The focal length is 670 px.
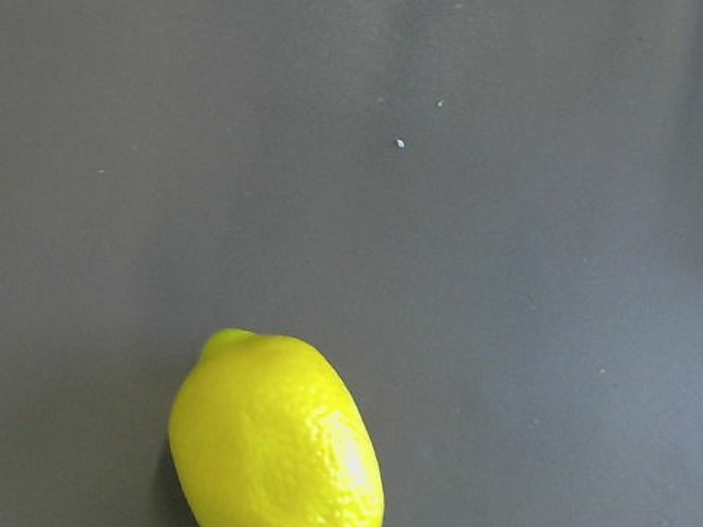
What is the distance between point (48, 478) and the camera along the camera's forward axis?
249 millimetres

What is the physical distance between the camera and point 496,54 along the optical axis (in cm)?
27.8

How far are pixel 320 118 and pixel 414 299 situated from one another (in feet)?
0.267

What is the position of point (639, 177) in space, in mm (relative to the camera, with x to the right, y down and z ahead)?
(119, -36, 280)

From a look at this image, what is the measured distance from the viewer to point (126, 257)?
25.7 centimetres

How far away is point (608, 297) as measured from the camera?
27.5 cm

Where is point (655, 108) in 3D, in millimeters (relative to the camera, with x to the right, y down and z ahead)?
(127, -65, 283)

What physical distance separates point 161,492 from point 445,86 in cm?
19.3

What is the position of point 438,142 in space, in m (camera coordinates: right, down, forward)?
(0.035, -0.049, 0.273)

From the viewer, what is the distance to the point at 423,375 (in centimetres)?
26.6

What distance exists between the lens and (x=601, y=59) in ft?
0.925

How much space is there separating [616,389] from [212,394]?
6.42 inches

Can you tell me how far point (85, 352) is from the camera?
0.253m

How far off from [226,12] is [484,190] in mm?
126

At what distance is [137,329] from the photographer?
0.256 metres

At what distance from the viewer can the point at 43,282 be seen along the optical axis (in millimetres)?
253

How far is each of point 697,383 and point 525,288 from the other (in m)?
0.080

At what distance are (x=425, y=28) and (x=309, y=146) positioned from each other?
69 mm
